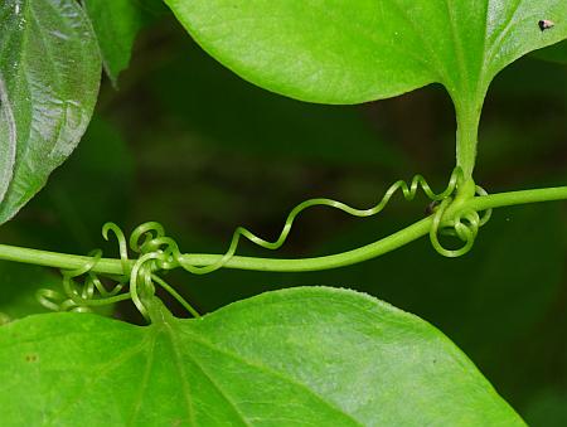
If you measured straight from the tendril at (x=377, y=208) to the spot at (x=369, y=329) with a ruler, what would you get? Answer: 25 mm
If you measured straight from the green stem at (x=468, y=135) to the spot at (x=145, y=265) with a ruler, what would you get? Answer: 58 mm
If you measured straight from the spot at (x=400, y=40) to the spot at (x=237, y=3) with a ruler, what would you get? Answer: 30 mm
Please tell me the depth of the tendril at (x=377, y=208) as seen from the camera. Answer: 274 mm
